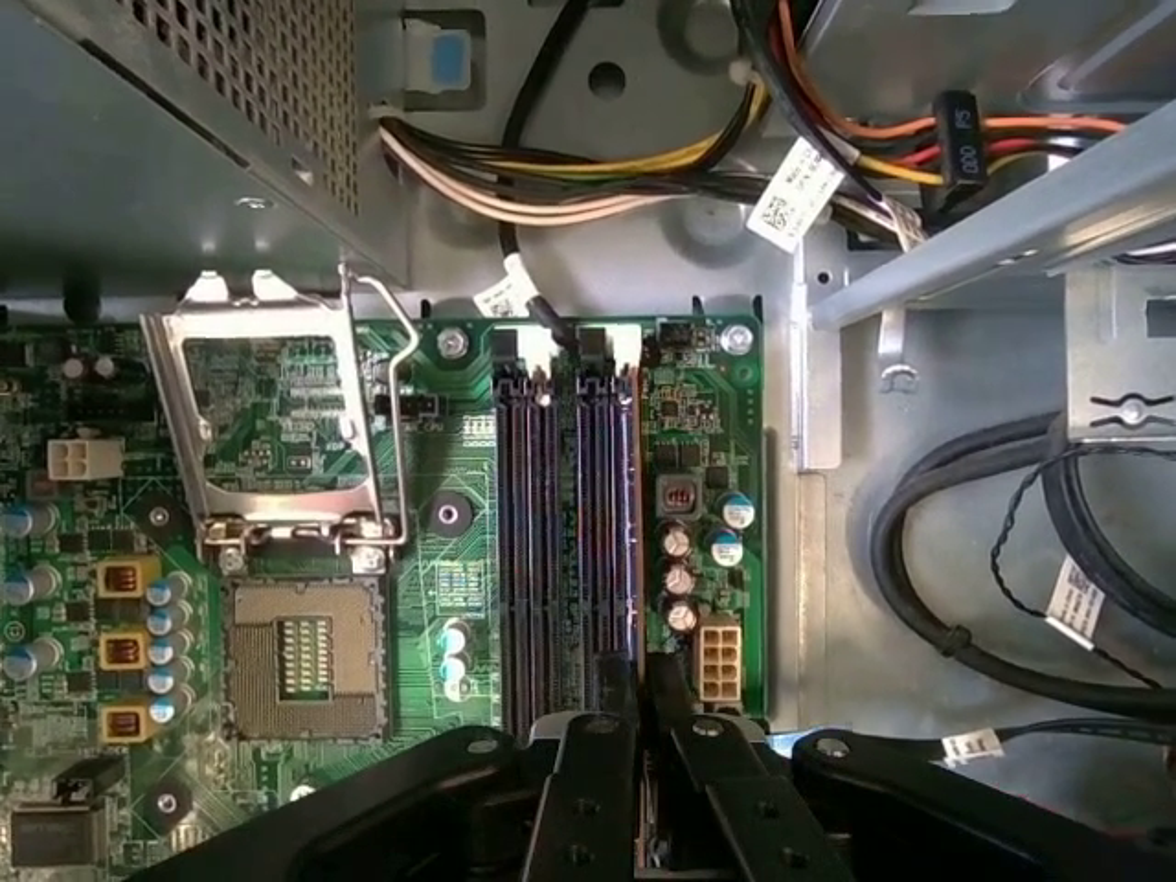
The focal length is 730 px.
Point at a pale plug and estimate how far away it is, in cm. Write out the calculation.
Position in the image: (710, 660)
Endpoints: (695, 662), (741, 662)
Size in pixels = 741 - 695 = 46 px
Real size ≈ 1.1 cm
Distance = focal length × real size / size in pixels = 730 × 1.1 / 46 = 17.5 cm
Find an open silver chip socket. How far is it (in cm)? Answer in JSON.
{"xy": [280, 502], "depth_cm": 17.8}
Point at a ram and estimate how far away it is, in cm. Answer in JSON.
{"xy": [627, 535], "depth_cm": 17.2}
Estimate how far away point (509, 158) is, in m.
0.179
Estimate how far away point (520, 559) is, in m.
0.180
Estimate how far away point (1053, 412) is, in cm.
18.5
